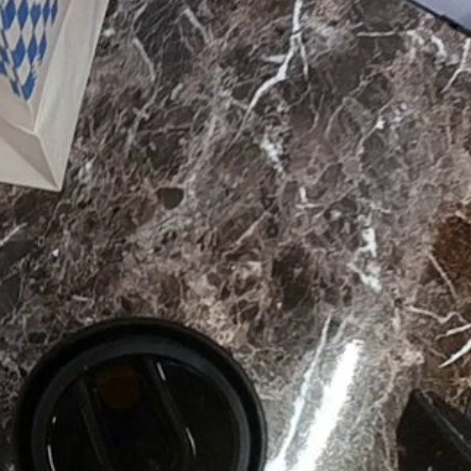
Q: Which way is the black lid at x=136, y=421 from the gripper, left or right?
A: left
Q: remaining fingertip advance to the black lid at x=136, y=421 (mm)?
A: about 39 mm
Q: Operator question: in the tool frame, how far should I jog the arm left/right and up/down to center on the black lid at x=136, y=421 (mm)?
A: 20 mm left, 48 mm down
